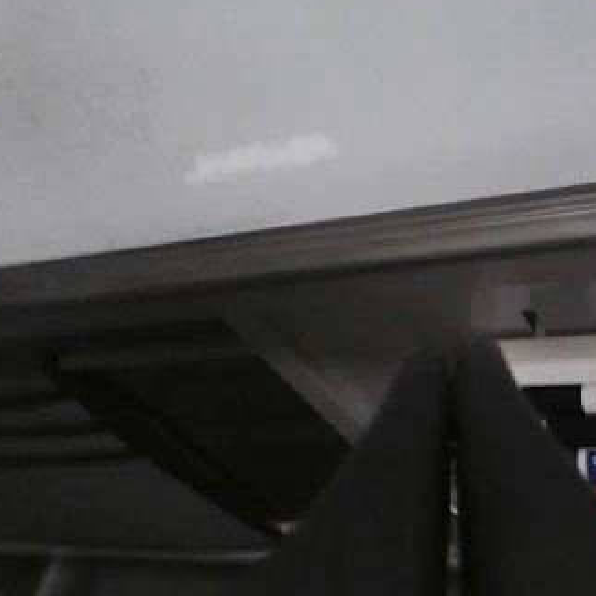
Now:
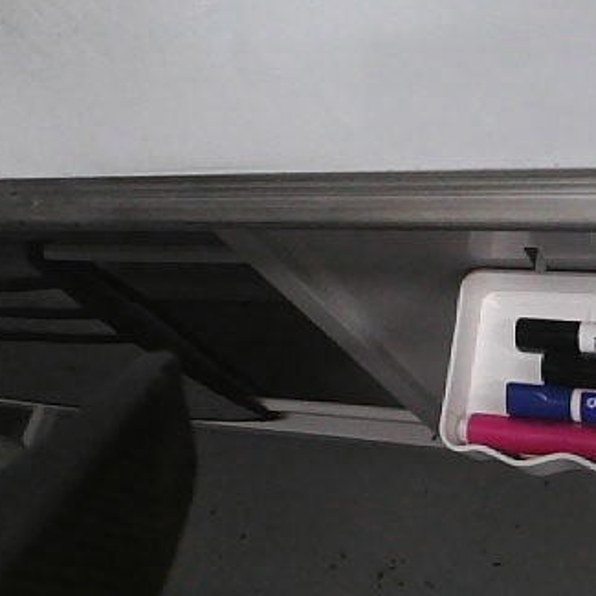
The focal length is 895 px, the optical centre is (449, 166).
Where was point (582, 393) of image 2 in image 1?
[587, 452]
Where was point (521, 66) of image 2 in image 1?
[490, 99]
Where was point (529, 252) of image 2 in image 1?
[527, 317]
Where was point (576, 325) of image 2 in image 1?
[578, 387]
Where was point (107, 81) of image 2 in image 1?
[118, 157]
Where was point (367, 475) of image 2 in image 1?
out of view
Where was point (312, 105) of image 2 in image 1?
[304, 158]
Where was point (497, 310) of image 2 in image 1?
hidden
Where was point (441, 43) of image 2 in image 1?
[416, 86]
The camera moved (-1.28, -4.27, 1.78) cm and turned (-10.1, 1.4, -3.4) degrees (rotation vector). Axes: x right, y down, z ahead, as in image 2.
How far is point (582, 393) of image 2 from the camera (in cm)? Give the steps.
Match in image 1: (587, 452)
Lens distortion: small
Corrected for the turn = (587, 452) rotated by (10.1, -1.4, 3.4) degrees = (548, 292)
Shift in y = 292 - 393 = -101 px
Pixels from centre = 292 - 166 = 126 px
Depth = (focal length × move down - pixels from centre × move ahead) / shift = (895 × (-4.27) - 126 × 1.78) / (-101) = (-3821.65 - 224.28) / (-101) = -4045.93 / (-101) = 40.1 cm
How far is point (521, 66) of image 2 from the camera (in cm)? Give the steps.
Match in image 1: (490, 99)
Lens distortion: small
Corrected for the turn = (490, 99) rotated by (10.1, -1.4, 3.4) degrees = (478, -61)
Shift in y = -61 - 66 = -127 px
Pixels from centre = -61 - 166 = -227 px
Depth = (focal length × move down - pixels from centre × move ahead) / shift = (895 × (-4.27) - (-227) × 1.78) / (-127) = (-3821.65 - (-404.06)) / (-127) = -3417.59 / (-127) = 26.9 cm
